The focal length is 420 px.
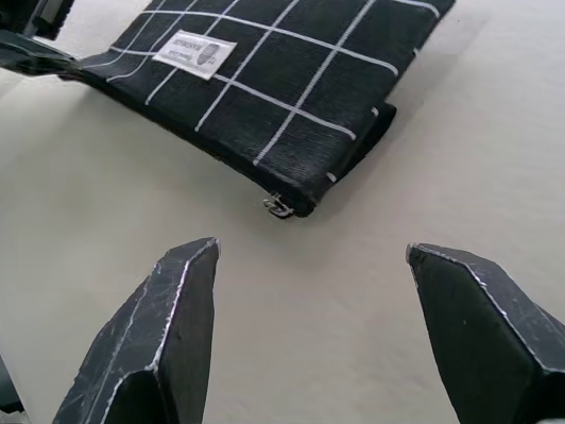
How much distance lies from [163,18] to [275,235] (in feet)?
0.57

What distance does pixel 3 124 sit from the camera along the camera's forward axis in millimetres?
328

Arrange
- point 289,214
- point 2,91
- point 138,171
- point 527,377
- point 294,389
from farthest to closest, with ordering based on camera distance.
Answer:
point 2,91 → point 138,171 → point 289,214 → point 294,389 → point 527,377

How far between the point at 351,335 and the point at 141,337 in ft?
0.33

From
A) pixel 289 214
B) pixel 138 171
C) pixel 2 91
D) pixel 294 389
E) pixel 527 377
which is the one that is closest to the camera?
pixel 527 377

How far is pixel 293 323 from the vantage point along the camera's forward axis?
161 millimetres

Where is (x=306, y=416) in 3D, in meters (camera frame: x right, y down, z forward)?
(0.008, 0.069, 0.142)

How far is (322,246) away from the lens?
0.17 meters

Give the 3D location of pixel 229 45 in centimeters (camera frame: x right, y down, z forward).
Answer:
(-2.8, -8.8, 22.2)

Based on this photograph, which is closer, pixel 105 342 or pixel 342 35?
pixel 105 342

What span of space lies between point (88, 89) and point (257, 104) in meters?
0.17

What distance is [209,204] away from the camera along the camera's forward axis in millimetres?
209

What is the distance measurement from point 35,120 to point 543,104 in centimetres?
32.4

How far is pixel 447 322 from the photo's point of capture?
0.08 m

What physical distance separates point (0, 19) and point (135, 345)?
0.26m

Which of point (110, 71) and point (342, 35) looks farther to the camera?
point (110, 71)

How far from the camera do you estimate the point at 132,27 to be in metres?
0.28

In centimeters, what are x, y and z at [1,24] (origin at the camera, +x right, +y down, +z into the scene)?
(-16.2, -10.8, 23.9)

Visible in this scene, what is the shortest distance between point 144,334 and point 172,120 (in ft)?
0.55

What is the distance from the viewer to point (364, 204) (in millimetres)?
178

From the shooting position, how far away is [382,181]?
0.590 feet

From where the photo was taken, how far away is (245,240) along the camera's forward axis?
190 mm

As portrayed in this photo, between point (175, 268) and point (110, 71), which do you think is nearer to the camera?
point (175, 268)
